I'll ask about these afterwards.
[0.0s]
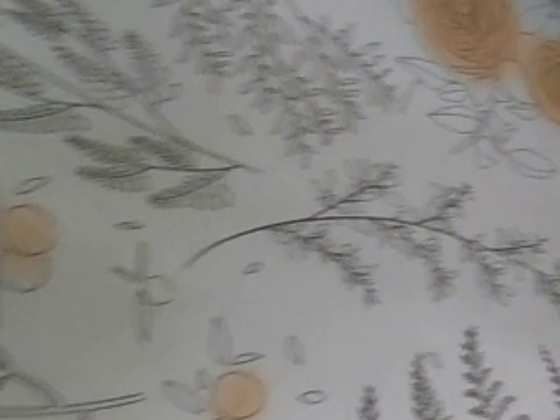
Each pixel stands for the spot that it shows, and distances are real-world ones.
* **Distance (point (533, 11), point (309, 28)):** 83 millimeters
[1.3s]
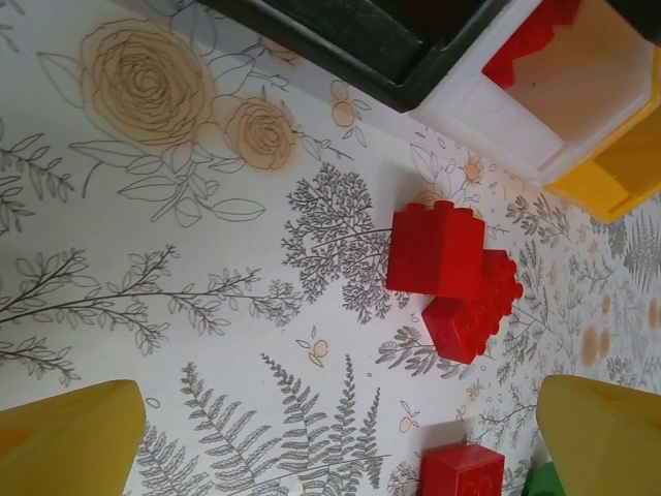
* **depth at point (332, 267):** 175 millimeters
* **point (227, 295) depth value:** 144 millimeters
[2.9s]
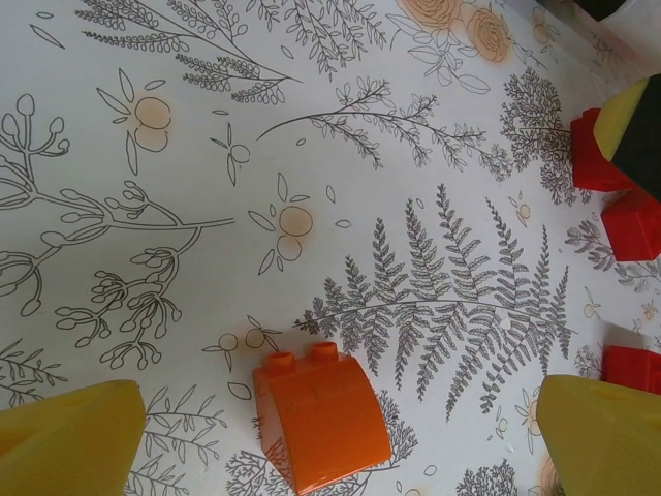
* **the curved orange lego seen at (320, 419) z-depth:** 117 millimeters
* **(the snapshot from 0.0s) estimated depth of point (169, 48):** 168 millimeters
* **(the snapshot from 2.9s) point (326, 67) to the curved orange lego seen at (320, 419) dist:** 126 millimeters
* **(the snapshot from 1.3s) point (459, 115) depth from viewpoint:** 172 millimeters
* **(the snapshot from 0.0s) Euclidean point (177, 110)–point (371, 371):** 79 millimeters
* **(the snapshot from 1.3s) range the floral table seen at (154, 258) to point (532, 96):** 231 millimeters
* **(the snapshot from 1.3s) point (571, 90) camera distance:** 225 millimeters
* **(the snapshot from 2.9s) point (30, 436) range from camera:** 69 millimeters
